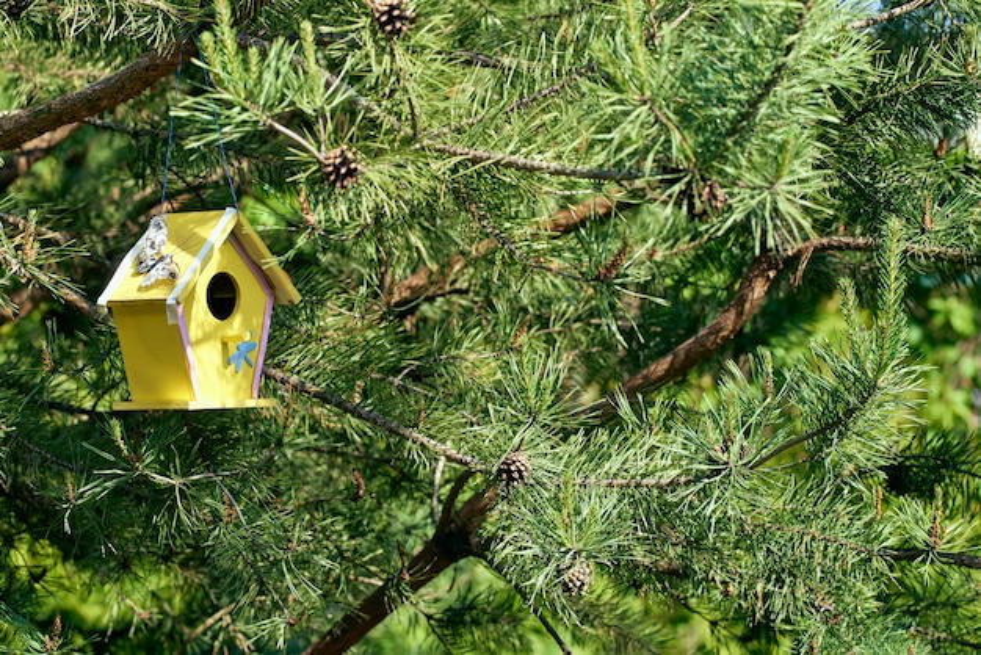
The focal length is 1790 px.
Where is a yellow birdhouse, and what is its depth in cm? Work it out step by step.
Location: (196, 312)
Opposite edges: (179, 408), (217, 210)
Size in the image = sqrt((217 - 179)^2 + (408 - 210)^2) = 202 px
Physical size ≈ 19.2 cm
Depth = focal length * physical size / size in the image = 1790 * 19.2 / 202 = 170.1 cm
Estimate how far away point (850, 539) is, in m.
1.668
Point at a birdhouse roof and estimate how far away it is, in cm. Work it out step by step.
Location: (195, 257)
Opposite edges: (113, 275), (265, 246)
Size in the image = sqrt((265 - 113)^2 + (275 - 246)^2) = 155 px
Physical size ≈ 14.7 cm
Depth = focal length * physical size / size in the image = 1790 * 14.7 / 155 = 169.8 cm
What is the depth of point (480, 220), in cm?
168.3
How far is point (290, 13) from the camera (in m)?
1.732
